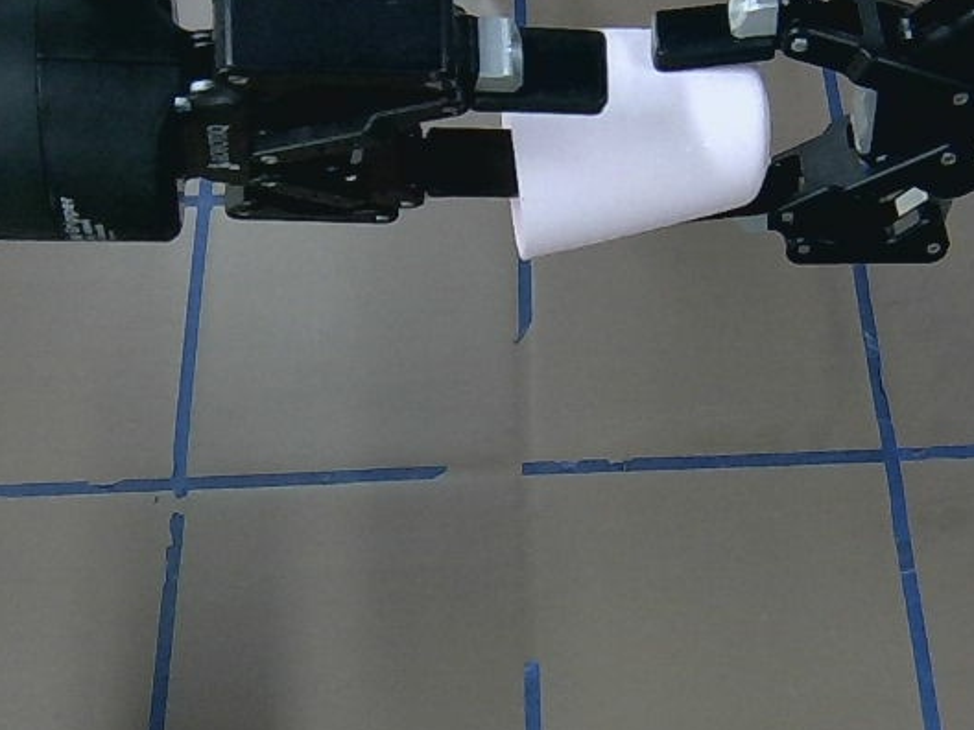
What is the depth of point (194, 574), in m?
0.87
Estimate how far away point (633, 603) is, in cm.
83.8
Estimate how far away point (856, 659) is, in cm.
81.9
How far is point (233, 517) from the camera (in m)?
0.88
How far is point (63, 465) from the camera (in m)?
0.91
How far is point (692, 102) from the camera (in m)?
0.41
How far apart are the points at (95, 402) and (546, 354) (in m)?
0.33
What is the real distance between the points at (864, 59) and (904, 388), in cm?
53.0
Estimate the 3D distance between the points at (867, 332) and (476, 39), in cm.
63.0
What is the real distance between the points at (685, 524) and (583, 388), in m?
0.12
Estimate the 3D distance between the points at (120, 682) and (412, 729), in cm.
19.5
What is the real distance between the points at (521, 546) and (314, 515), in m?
0.14
